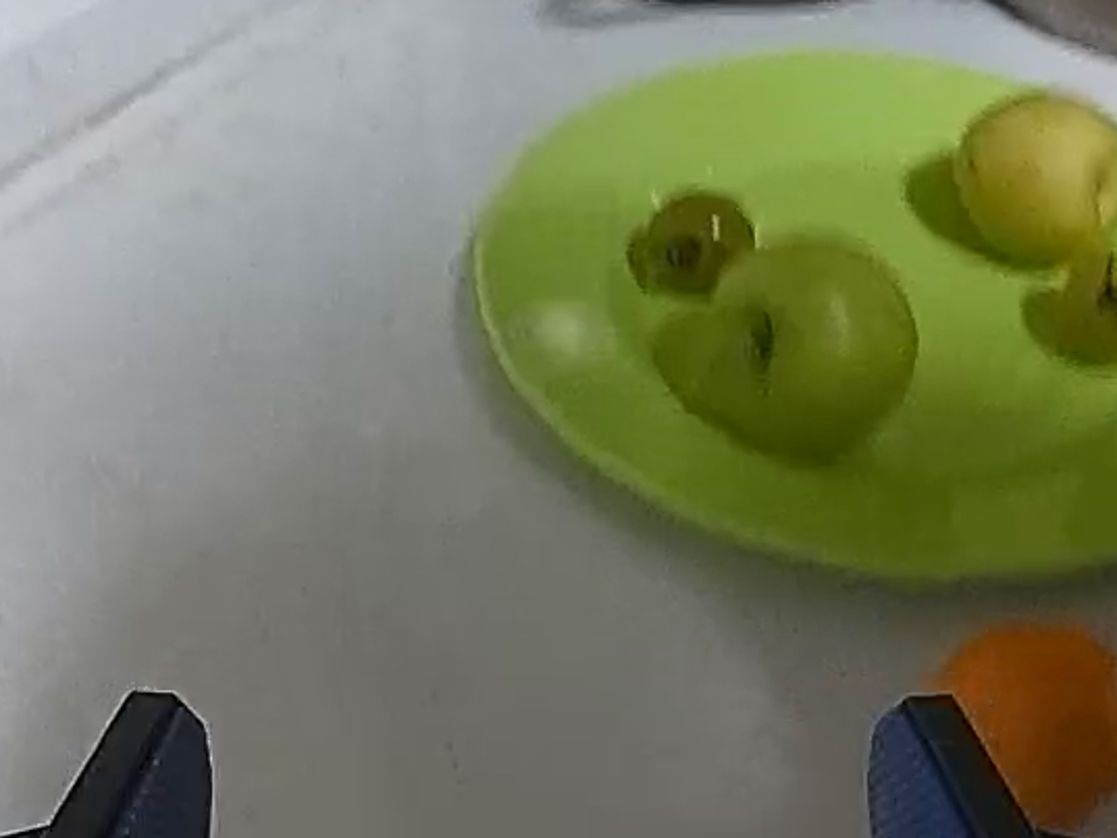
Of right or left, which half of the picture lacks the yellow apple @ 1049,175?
left

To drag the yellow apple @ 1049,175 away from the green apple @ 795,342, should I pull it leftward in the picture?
no

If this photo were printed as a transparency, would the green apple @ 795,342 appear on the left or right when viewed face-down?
left

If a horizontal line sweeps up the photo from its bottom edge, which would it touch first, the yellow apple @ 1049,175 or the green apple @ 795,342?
the green apple

